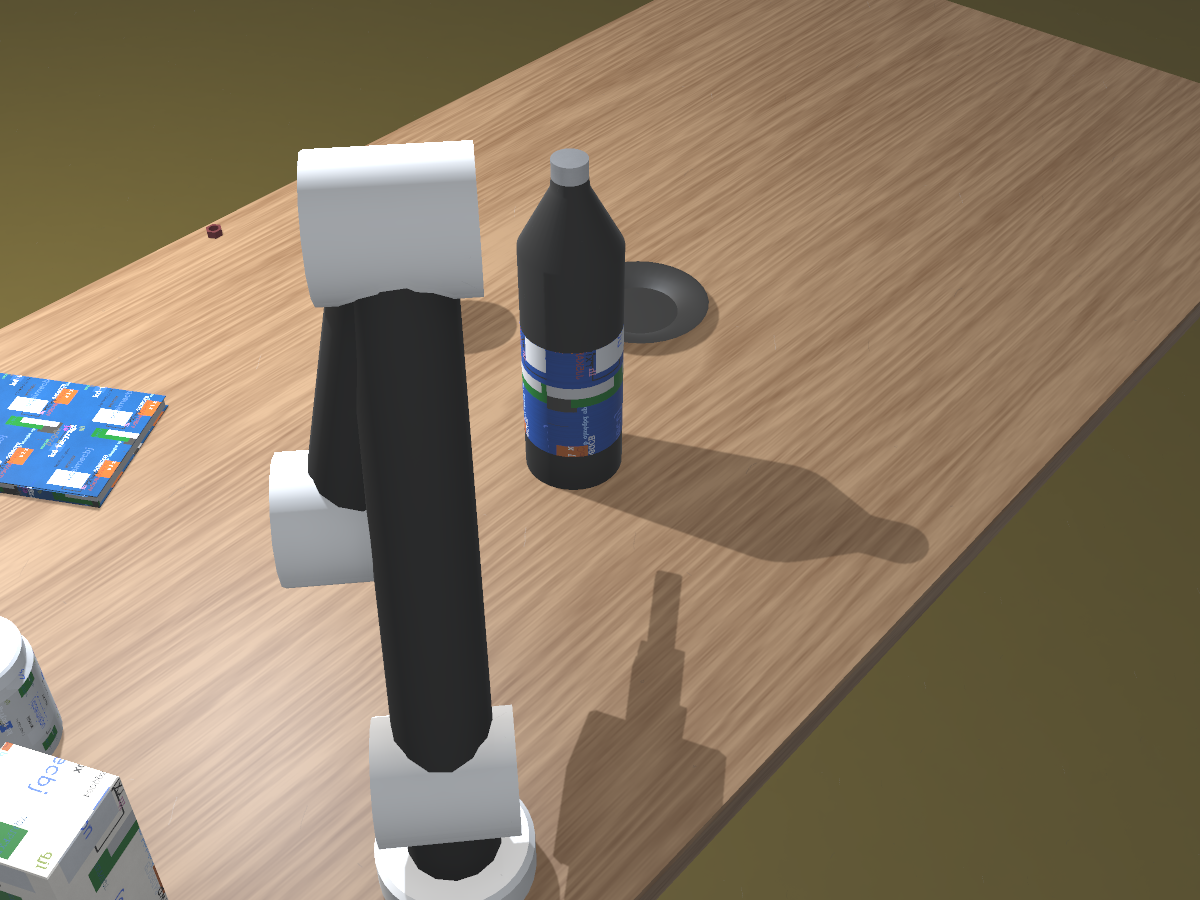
the bottle at (572, 330) ↔ the spot at (662, 584) distance: 0.7 ft.
camera-to-bottle at (572, 330) distance: 3.7 ft.
distance from camera to the spot at (692, 249): 5.0 ft.
farther target (the spot at (2, 452), the spot at (831, 720)): The spot at (831, 720).
the spot at (926, 244) camera depth: 5.0 ft.
nearer of the spot at (38, 298) and the spot at (662, 584): The spot at (662, 584).
